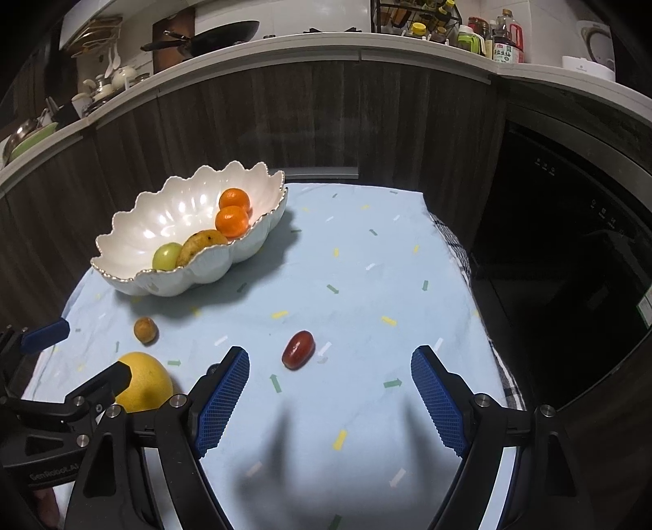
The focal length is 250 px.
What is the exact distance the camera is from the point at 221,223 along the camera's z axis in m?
0.293

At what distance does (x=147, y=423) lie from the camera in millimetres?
59

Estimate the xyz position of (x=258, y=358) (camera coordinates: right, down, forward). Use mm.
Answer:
(-59, 64, 197)

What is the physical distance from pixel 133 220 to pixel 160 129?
1.584 feet

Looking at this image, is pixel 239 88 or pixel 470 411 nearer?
pixel 470 411

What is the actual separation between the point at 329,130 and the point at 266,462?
0.673 m

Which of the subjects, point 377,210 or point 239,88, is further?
point 239,88

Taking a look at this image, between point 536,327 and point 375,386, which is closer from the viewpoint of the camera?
point 375,386

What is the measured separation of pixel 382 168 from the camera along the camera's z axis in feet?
2.080

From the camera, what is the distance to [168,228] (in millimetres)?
342

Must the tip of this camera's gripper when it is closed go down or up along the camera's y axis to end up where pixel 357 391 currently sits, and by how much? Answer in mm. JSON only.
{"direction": "down", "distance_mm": 45}

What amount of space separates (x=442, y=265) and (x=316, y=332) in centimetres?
15.5

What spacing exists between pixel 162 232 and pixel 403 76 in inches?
24.65

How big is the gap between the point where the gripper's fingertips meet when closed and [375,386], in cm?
7.0

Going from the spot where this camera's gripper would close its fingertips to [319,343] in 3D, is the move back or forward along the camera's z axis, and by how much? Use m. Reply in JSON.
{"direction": "forward", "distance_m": 0.076}

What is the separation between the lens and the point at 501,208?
552 mm

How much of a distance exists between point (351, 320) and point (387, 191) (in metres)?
0.261

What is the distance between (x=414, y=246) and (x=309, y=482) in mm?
263

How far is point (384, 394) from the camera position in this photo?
0.169m

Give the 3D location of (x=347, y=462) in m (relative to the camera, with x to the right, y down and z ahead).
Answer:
(0.012, 0.119, 0.135)

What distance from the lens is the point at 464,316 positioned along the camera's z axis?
0.682 ft

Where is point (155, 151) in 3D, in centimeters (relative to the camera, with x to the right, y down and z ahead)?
(-56.2, -41.7, 58.4)

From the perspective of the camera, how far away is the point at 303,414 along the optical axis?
16.2cm

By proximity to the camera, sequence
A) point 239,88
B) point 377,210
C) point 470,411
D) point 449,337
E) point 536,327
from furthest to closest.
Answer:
point 536,327, point 239,88, point 377,210, point 449,337, point 470,411

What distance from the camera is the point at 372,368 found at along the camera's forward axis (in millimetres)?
186

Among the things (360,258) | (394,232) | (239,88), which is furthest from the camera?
(239,88)

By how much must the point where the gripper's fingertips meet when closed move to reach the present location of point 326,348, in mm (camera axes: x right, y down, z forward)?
(-4, 18, 73)
